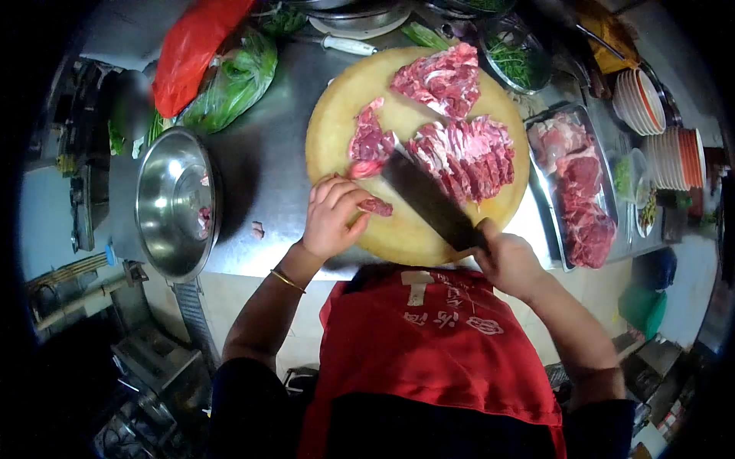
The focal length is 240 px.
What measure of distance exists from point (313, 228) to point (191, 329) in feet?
6.086

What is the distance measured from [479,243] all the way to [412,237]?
122 millimetres

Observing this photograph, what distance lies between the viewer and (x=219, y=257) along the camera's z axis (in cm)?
48.2

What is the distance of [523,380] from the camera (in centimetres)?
15.4

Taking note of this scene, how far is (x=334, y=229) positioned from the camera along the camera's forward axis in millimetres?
353

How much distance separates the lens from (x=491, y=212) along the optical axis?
1.284 feet

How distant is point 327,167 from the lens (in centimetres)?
38.4

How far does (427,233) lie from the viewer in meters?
0.400

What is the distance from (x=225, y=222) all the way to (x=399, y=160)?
408 millimetres

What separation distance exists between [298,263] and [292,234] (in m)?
0.135

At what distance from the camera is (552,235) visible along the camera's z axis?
430mm

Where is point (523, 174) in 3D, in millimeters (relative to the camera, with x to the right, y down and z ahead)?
(271, -101, 378)

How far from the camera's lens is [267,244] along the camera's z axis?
0.470 meters

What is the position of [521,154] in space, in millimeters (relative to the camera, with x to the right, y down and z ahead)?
(268, -138, 372)

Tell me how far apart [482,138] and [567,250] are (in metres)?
0.330

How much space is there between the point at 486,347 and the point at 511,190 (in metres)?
0.299

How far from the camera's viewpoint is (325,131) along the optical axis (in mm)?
380

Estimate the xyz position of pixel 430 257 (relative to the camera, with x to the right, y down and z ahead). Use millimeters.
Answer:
(90, 52, 408)
